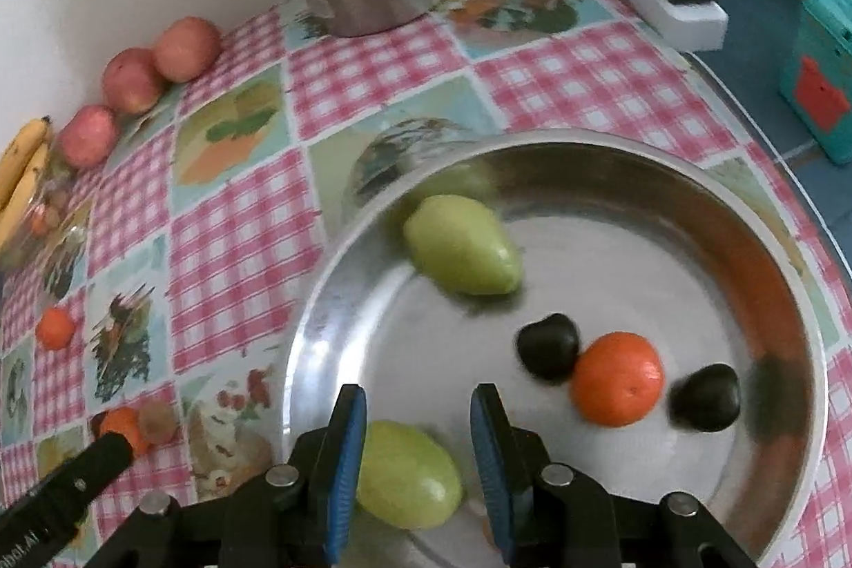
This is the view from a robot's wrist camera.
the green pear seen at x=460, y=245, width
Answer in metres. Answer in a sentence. A grasp on the green pear seen at x=460, y=245 requires a jaw opening of about 0.044 m.
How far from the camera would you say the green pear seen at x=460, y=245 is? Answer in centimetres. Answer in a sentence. The camera is separated from the green pear seen at x=460, y=245 by 16.6 cm.
